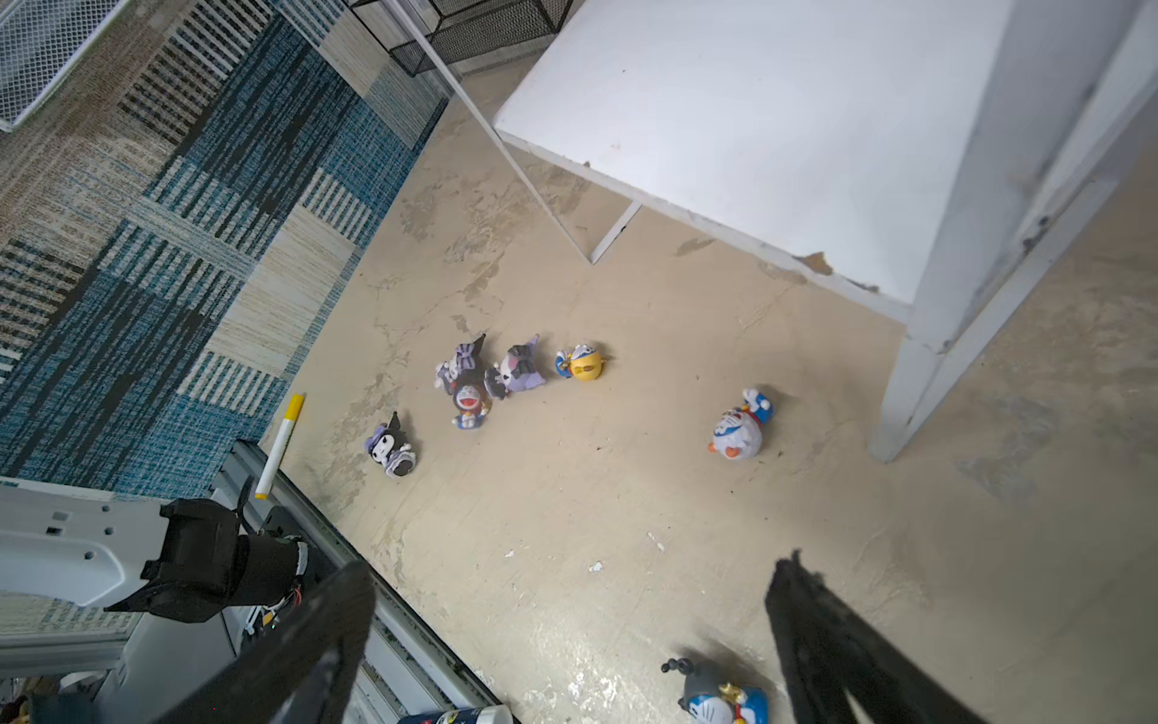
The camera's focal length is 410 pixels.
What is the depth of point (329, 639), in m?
0.078
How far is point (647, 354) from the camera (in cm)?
34.7
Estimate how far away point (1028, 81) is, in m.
0.059
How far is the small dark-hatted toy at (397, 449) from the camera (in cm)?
44.0
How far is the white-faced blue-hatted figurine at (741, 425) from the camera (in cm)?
27.0
